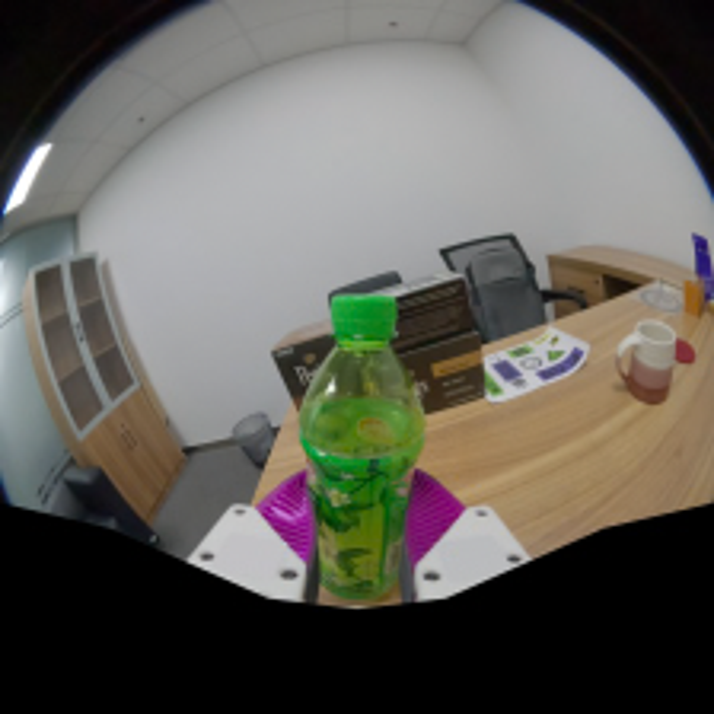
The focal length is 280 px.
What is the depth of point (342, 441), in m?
0.088
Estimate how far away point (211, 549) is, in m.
0.061
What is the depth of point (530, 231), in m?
1.364
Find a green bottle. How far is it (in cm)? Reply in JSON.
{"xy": [361, 415], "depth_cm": 8.8}
